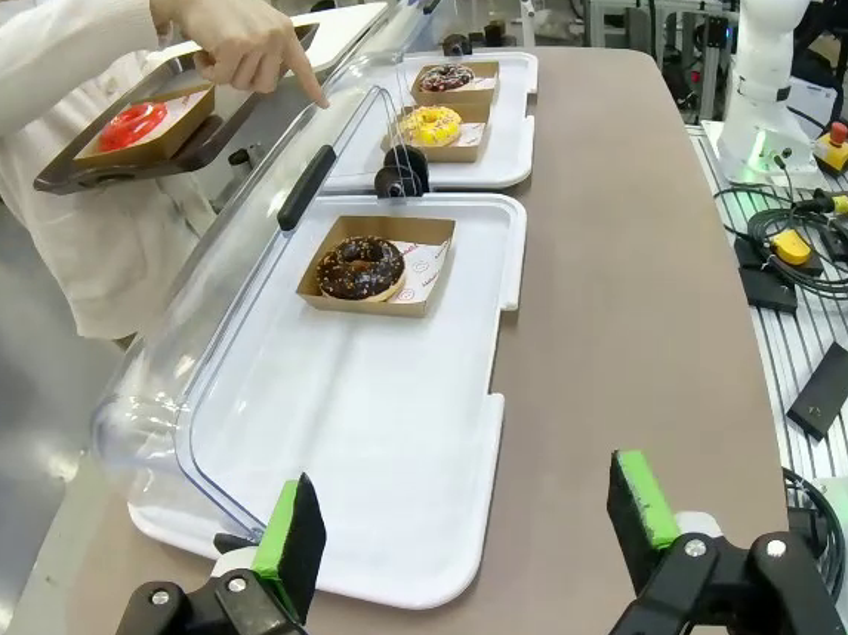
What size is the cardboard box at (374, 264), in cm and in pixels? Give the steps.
Real span ~ 14.6 cm
Edge pixels: (311, 260), (446, 269)
Span in pixels = sqrt((446 - 311)**2 + (269 - 260)**2) = 135 px
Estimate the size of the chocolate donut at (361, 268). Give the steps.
Real span ~ 9.0 cm
Edge pixels: (317, 269), (403, 269)
Span in pixels = 403 - 317 = 86 px
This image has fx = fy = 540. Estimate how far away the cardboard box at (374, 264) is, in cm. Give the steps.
Depth = focal length * real span / span in pixels = 540 * 14.6 / 135 = 58.4 cm
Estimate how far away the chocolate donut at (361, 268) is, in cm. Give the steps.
Depth = focal length * real span / span in pixels = 540 * 9.0 / 86 = 56.5 cm
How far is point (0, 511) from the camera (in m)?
1.38
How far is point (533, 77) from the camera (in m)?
0.84
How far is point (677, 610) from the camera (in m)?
0.07
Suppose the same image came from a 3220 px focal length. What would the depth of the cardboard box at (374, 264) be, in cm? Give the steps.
Depth = focal length * real span / span in pixels = 3220 * 14.6 / 135 = 348.2 cm
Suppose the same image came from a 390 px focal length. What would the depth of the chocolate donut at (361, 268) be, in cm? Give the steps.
Depth = focal length * real span / span in pixels = 390 * 9.0 / 86 = 40.8 cm
